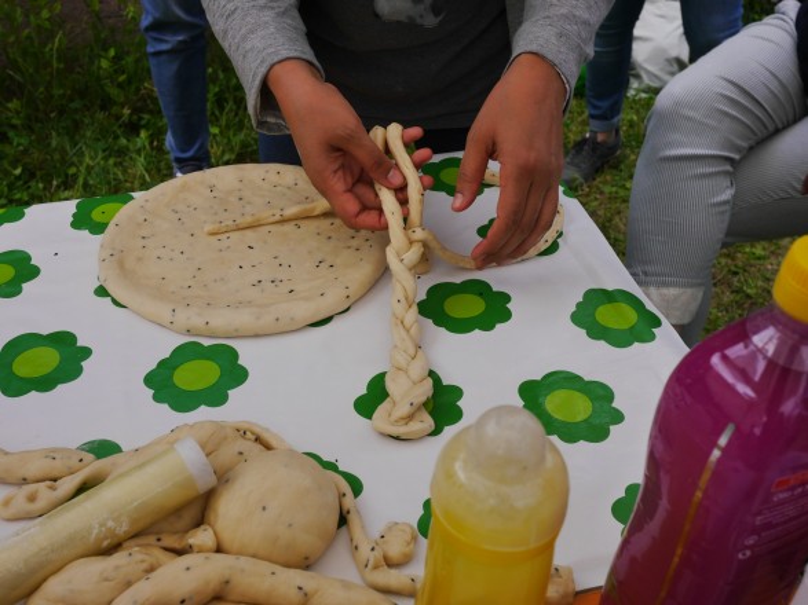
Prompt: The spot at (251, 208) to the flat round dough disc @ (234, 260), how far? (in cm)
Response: 7.6 centimetres

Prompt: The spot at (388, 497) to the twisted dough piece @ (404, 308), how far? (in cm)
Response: 15.9 centimetres

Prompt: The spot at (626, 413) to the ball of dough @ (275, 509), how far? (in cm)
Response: 27.5 centimetres

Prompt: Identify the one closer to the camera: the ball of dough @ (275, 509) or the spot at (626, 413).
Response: the ball of dough @ (275, 509)

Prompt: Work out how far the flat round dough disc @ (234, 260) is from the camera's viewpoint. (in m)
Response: 0.994 metres

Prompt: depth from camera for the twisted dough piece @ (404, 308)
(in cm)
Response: 91.4 centimetres

